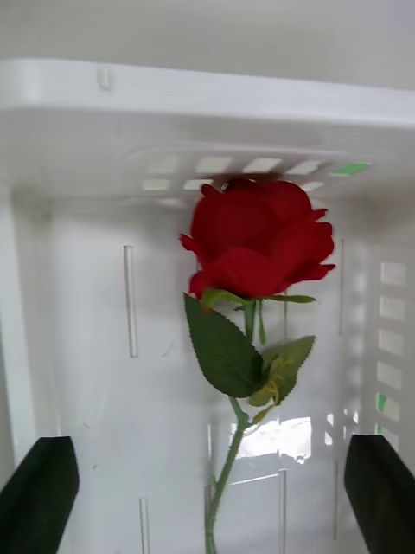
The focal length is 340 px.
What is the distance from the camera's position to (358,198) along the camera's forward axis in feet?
0.802

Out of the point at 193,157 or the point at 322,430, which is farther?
the point at 322,430

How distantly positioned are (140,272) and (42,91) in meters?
0.128

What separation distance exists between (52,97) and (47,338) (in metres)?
0.151

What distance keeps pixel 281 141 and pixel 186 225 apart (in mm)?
94

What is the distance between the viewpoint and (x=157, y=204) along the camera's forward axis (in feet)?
0.710

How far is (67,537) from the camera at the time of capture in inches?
9.04

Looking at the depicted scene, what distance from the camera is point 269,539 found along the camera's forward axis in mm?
265

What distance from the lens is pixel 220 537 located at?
0.836 feet

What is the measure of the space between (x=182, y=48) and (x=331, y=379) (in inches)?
10.17

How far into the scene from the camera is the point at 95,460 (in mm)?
228

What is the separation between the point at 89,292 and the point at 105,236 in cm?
3.6

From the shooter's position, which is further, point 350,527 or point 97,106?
point 350,527

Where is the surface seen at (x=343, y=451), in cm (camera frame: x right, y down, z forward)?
(11.3, 13.9, 27.1)

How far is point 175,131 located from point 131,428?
0.192 m

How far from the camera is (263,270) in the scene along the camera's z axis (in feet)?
0.559

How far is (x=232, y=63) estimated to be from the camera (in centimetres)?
22.9

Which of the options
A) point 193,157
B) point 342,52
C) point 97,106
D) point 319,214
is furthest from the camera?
point 342,52

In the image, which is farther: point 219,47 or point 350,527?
point 350,527

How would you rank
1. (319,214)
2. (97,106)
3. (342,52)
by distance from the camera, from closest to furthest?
(97,106)
(319,214)
(342,52)

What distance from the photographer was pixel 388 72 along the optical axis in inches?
10.07

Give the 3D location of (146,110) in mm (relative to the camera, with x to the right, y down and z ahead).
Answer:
(-19, -56, 112)

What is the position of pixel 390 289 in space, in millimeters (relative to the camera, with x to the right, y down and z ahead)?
(134, 8, 241)
